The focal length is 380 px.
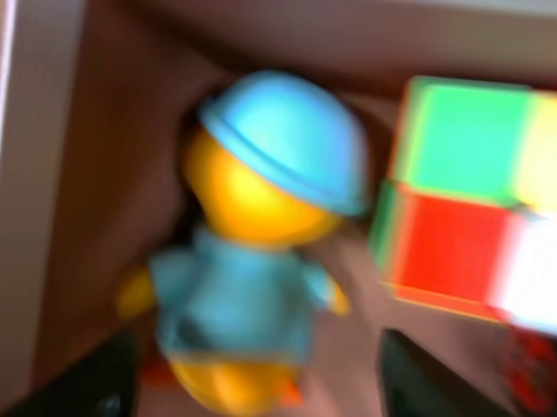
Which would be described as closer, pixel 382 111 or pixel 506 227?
pixel 506 227

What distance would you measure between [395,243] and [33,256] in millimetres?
84

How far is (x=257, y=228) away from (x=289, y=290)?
0.026 meters

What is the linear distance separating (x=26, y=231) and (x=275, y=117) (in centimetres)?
6.5

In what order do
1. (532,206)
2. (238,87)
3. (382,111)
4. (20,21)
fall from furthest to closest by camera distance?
(382,111), (238,87), (532,206), (20,21)

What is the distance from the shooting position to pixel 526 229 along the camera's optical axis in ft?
0.286

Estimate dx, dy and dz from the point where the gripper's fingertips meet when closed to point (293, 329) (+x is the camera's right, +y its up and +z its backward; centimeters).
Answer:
(0.9, -0.4, -2.6)

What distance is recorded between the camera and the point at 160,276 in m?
0.117

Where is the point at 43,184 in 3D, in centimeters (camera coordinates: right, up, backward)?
(-5.0, 0.5, -7.8)

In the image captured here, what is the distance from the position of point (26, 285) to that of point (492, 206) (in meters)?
0.107

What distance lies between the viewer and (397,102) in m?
0.132

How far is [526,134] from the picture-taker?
3.35 inches

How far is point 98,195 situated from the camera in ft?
0.304

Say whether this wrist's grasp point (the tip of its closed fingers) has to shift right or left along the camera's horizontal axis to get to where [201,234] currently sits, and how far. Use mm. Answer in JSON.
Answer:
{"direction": "left", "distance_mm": 21}

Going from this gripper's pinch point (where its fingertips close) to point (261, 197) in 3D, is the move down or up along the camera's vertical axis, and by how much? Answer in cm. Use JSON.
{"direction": "up", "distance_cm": 3.8}

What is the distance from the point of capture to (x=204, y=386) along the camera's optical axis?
111 millimetres

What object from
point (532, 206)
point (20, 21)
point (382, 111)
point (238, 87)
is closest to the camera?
point (20, 21)

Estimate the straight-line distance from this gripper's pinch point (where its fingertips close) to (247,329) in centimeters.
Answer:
1.9

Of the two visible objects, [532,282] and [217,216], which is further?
[217,216]

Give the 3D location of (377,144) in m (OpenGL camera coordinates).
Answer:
(0.036, 0.024, -0.139)

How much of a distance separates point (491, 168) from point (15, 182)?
102 mm

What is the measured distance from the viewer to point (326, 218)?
0.364 ft

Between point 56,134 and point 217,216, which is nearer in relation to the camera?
point 56,134

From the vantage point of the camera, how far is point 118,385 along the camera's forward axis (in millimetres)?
80

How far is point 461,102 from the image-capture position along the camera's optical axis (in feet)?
0.287

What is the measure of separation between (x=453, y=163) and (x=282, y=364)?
7.7cm

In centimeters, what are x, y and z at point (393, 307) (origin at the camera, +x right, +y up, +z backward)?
(4.4, -3.8, -14.5)
